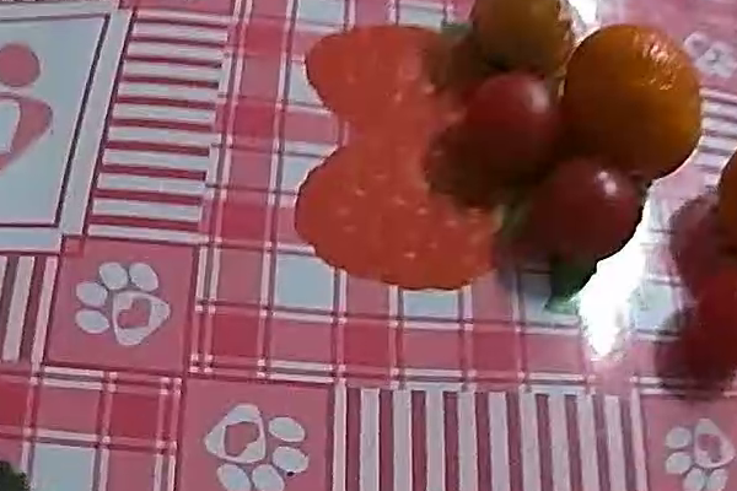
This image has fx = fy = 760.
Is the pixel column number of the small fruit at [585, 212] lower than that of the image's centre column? no
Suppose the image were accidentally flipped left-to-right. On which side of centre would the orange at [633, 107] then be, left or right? left
